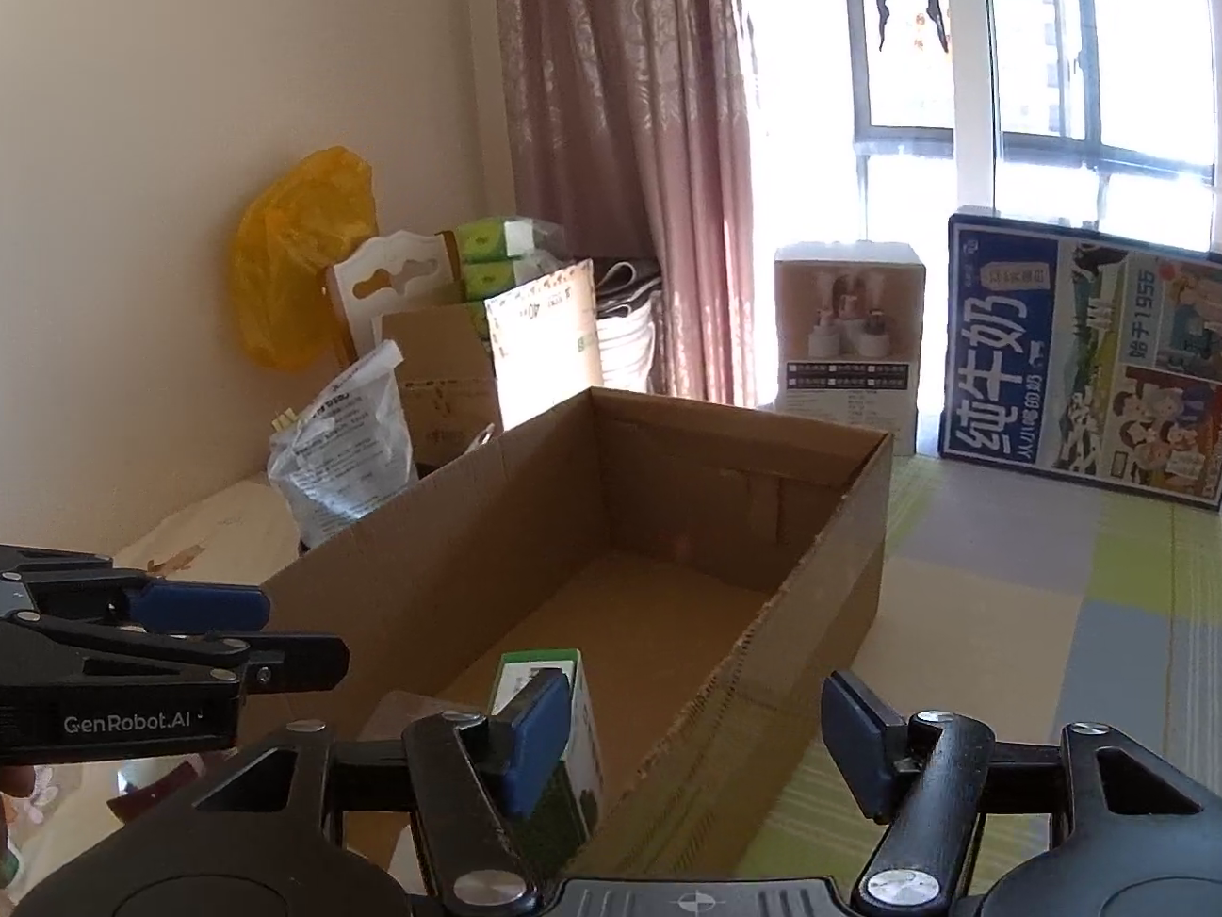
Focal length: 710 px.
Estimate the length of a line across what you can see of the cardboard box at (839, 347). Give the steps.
Actual size ≈ 12.4 cm
Edge pixels: (779, 347), (920, 347)
Size in pixels = 920 - 779 = 141 px
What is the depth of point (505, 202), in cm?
188.1
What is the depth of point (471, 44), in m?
1.677
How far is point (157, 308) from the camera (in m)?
1.137
